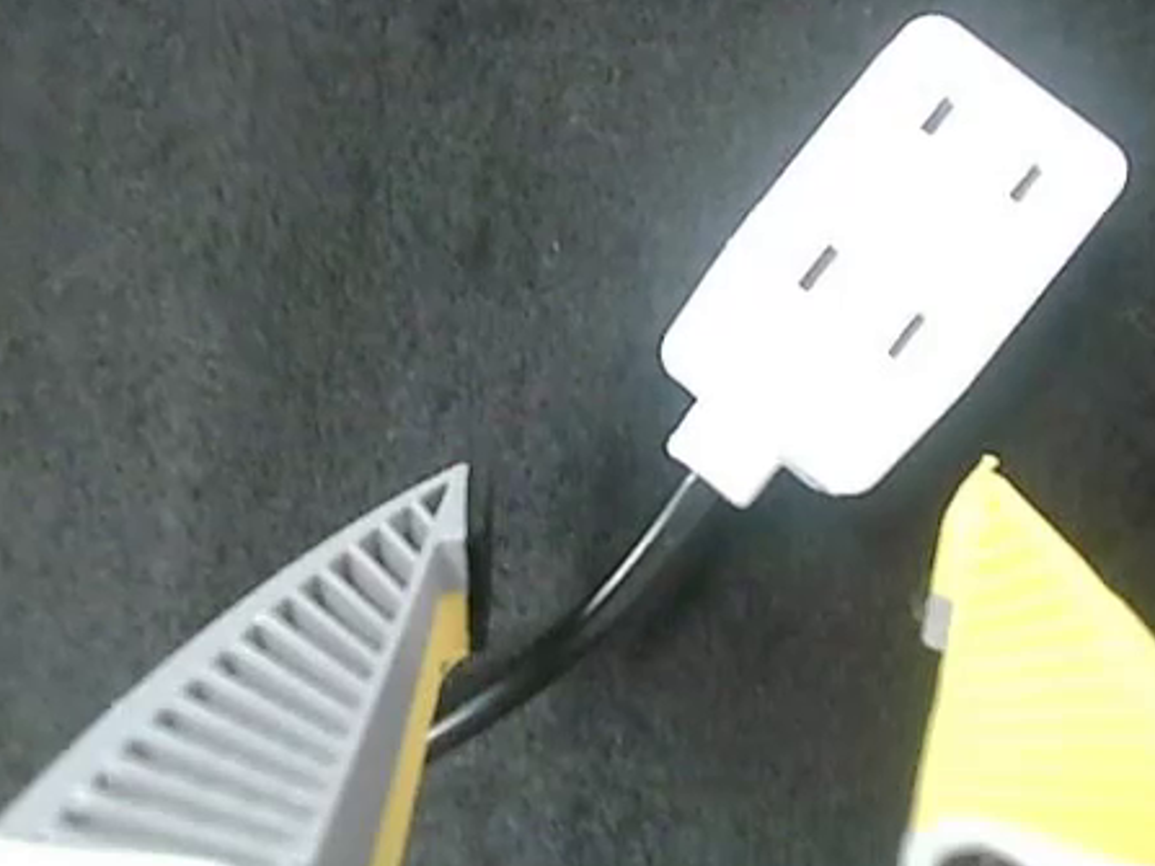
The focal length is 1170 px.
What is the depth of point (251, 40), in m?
0.153
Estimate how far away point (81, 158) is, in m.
0.155
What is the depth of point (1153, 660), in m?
0.098
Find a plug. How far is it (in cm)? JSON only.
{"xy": [941, 195], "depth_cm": 12.8}
